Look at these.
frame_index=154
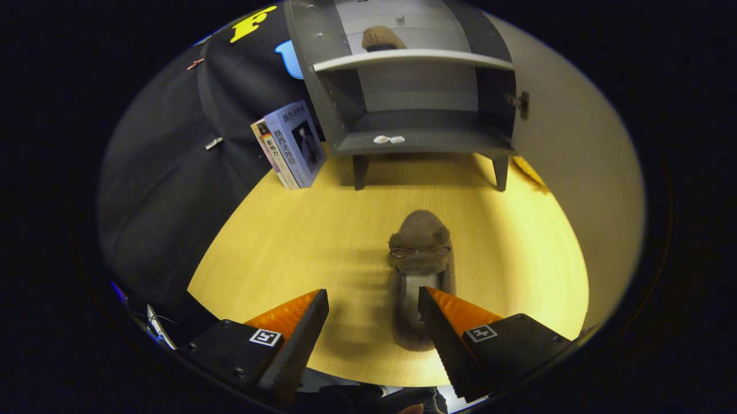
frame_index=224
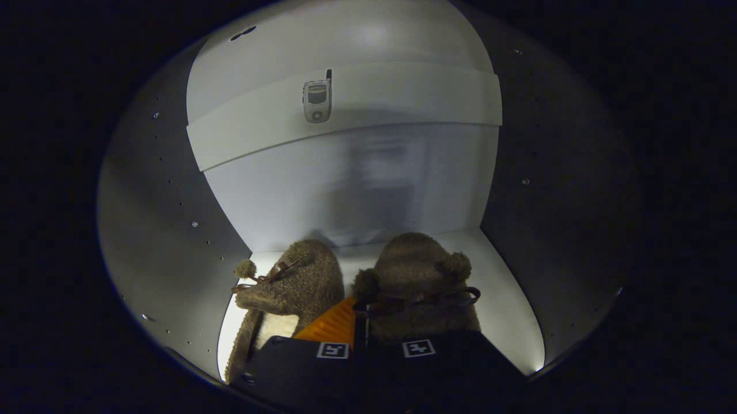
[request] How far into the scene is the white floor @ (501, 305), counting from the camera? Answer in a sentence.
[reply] From where the picture was taken, the white floor @ (501, 305) is about 0.13 m away.
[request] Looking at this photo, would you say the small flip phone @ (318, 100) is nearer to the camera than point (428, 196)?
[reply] yes
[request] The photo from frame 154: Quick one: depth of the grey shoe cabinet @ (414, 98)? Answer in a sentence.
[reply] The z-distance from the camera to the grey shoe cabinet @ (414, 98) is 0.45 m.
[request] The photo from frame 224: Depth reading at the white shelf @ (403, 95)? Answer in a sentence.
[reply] The z-distance from the camera to the white shelf @ (403, 95) is 0.13 m.
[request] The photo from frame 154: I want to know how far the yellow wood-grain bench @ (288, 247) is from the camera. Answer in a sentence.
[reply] The depth of the yellow wood-grain bench @ (288, 247) is 0.37 m.
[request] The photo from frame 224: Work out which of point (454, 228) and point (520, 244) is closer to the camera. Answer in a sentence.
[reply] Of point (454, 228) and point (520, 244), the lower depth value goes to point (520, 244).
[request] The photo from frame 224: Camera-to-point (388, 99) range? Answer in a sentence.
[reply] The camera depth at point (388, 99) is 0.13 m.
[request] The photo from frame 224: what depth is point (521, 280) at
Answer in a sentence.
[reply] In camera coordinates, point (521, 280) has a depth of 0.14 m.
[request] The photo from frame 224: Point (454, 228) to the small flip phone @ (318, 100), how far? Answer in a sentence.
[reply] The straight-line distance between point (454, 228) and the small flip phone @ (318, 100) is 0.23 m.
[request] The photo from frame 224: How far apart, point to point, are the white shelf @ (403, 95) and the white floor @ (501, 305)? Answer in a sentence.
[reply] Between the white shelf @ (403, 95) and the white floor @ (501, 305), the distance is 0.24 m.
